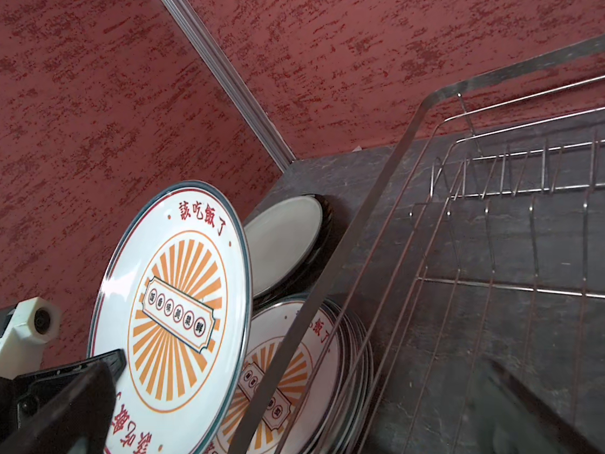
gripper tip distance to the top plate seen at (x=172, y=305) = 0.190 metres
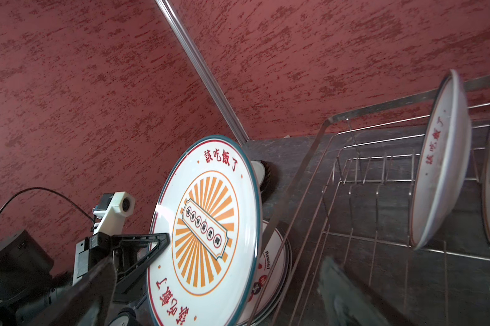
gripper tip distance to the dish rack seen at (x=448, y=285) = 0.289 metres
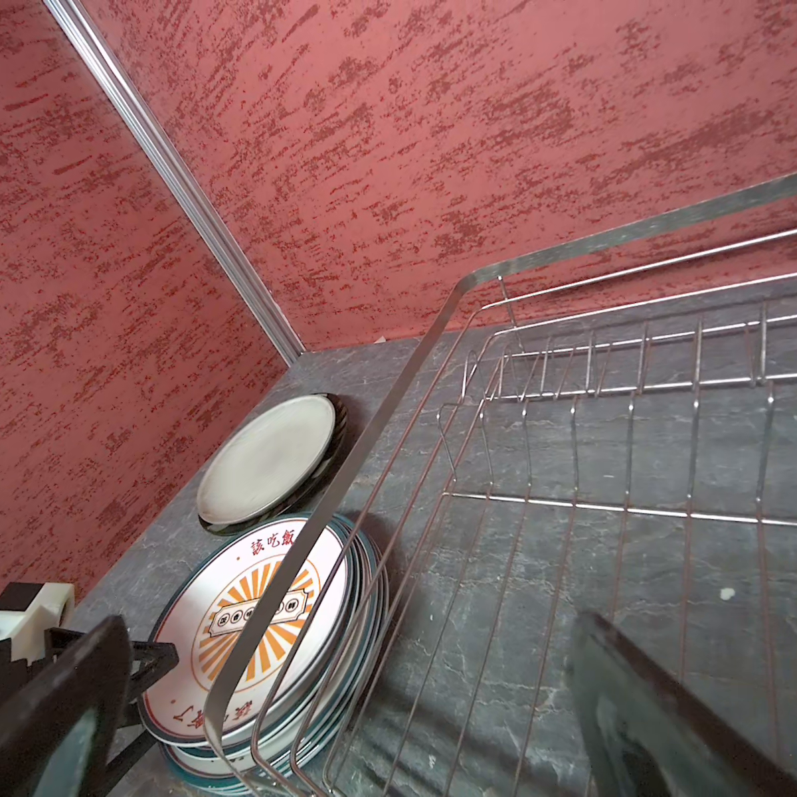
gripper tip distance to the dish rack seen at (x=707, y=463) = 0.312 metres
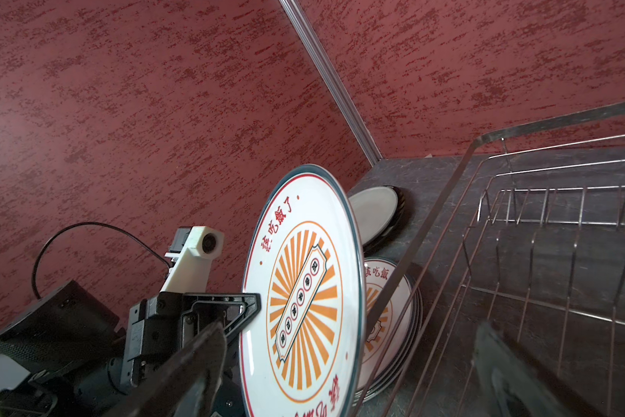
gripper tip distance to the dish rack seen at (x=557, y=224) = 0.363 metres
